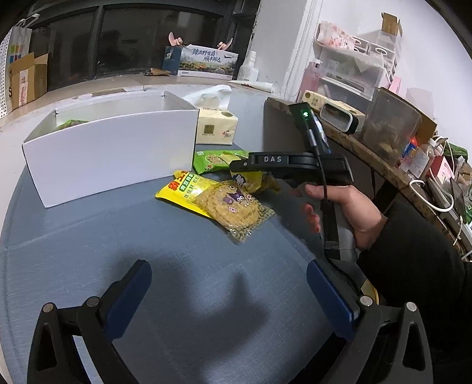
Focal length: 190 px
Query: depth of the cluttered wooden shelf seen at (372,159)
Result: 0.427 metres
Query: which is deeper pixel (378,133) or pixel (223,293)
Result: pixel (378,133)
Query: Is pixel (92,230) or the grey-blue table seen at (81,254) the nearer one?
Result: the grey-blue table seen at (81,254)
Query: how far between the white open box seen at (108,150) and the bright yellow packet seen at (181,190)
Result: 0.127 metres
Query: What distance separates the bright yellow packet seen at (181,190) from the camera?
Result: 0.270 metres
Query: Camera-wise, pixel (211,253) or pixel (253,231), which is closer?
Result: pixel (211,253)
